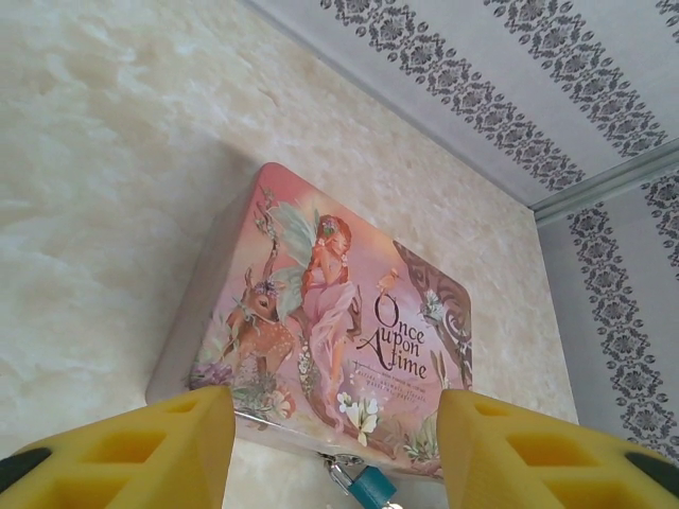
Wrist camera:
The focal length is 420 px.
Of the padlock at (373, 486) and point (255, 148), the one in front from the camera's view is the padlock at (373, 486).
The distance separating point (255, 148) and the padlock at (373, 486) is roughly 32 cm.
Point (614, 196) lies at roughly 78 cm from the camera.
